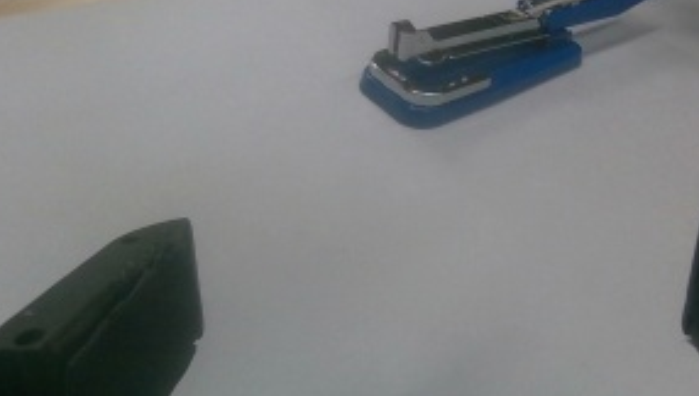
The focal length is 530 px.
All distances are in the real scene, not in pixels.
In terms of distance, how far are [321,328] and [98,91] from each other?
0.615ft

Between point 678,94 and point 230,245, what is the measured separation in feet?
0.85

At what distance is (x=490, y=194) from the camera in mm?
226

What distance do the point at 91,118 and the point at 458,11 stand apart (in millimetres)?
243

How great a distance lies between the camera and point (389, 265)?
0.20 meters

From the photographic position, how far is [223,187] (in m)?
0.23

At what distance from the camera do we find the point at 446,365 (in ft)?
0.55

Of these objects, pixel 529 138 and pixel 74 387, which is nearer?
pixel 74 387

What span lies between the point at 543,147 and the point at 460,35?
72 mm

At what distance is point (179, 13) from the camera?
35.5 centimetres

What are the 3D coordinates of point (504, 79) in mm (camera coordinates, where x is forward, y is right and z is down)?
(281, 84, -64)

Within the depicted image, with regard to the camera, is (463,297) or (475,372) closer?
(475,372)

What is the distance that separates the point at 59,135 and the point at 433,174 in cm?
17.4

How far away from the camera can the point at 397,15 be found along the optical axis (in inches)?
14.15

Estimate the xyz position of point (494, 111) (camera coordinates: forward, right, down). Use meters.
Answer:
(0.273, 0.076, -0.045)

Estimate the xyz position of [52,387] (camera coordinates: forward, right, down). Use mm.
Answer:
(60, -32, 21)

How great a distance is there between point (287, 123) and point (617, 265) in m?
0.16

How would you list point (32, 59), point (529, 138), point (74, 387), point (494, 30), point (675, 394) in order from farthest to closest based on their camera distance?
point (32, 59) → point (494, 30) → point (529, 138) → point (675, 394) → point (74, 387)

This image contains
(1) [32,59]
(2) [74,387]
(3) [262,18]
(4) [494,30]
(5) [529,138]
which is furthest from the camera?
(3) [262,18]

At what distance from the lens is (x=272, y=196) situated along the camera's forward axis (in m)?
0.22

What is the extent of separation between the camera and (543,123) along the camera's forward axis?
0.27m

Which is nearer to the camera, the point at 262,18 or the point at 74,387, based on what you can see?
the point at 74,387

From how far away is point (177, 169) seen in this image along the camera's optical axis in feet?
0.78
